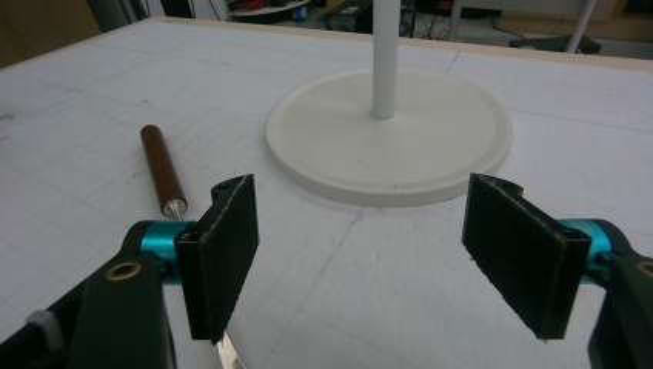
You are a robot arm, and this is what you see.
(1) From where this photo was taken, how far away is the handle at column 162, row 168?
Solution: 25 cm.
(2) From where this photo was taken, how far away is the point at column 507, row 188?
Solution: 9 cm.
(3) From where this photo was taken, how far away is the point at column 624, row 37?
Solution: 196 cm.
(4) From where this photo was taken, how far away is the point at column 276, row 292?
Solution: 18 cm.
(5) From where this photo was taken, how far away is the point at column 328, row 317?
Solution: 17 cm.
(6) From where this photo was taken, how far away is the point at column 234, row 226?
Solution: 8 cm.
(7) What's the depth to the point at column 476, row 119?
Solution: 28 cm.
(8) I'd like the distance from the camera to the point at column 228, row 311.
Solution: 8 cm.
